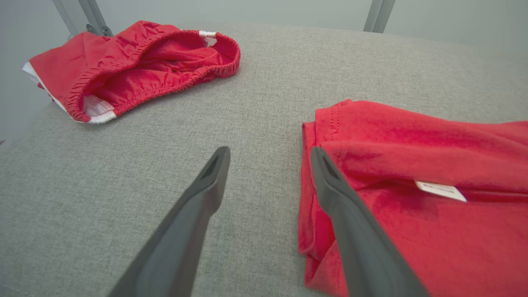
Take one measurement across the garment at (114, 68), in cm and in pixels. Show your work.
True size ≈ 19.3 cm
Endpoints: (49, 93), (215, 32)
Size in the image = √((215 − 49)² + (93 − 32)²) = 177 px
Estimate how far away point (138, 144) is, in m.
0.176
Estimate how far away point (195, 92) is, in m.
0.222
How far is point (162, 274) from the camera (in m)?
0.055
